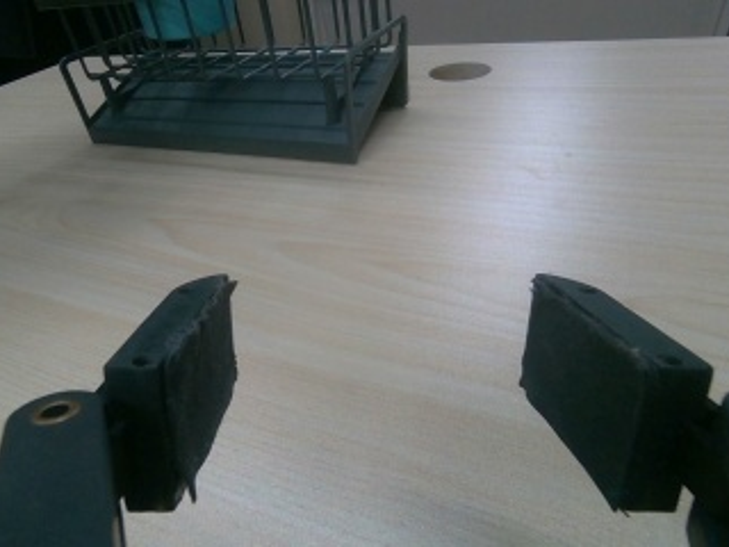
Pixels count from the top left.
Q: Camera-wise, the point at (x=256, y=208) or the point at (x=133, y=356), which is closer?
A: the point at (x=133, y=356)
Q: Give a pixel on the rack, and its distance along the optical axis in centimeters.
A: (x=240, y=112), 33.3 centimeters
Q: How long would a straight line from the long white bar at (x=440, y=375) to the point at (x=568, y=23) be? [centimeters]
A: I don't see the long white bar anywhere in the frame.
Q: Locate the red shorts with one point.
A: I don't see any red shorts in this image.
